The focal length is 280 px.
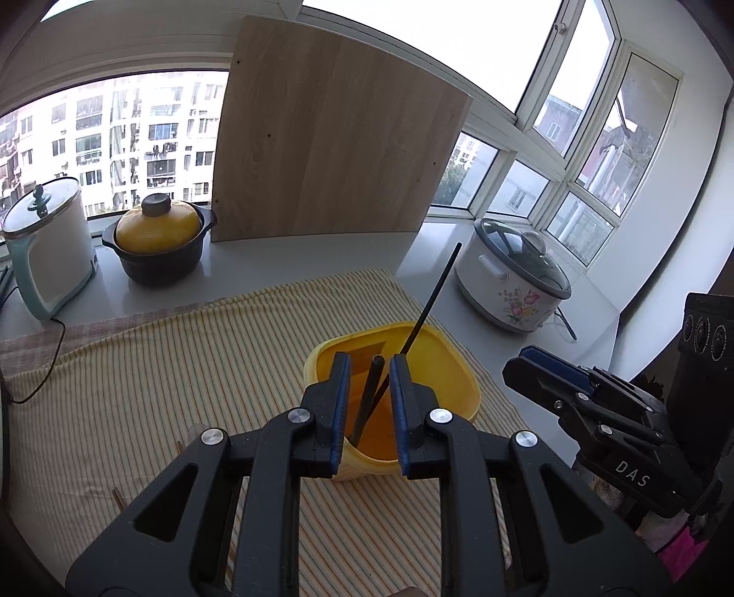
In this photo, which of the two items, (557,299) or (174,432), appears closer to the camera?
(174,432)

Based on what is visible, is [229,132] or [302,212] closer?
[229,132]

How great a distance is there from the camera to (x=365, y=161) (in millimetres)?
548

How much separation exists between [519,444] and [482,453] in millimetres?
11

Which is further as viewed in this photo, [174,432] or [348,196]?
[348,196]

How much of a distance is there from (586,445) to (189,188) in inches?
26.11

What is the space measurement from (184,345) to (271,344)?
120 millimetres

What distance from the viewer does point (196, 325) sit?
332 mm

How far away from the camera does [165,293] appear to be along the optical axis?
353 millimetres

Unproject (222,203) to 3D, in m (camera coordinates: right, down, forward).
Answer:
(-0.256, -0.154, 0.436)

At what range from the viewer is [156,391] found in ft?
0.81

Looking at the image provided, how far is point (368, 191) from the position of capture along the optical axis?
604 millimetres

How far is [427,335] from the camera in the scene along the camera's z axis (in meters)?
0.28

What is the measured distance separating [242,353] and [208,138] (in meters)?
0.41

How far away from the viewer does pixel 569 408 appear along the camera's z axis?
10.5 centimetres

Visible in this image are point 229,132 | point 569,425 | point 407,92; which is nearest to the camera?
point 569,425

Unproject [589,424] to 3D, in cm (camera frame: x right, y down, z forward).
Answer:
(10.1, 6.0, 8.8)

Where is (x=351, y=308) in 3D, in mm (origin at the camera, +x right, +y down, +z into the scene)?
(-27, 29, 462)

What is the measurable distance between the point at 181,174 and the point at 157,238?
21.8 centimetres

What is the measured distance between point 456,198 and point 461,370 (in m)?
0.91

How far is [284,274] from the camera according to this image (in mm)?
477

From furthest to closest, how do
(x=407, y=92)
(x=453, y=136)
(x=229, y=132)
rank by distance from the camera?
(x=453, y=136)
(x=407, y=92)
(x=229, y=132)

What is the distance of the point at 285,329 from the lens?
388 mm
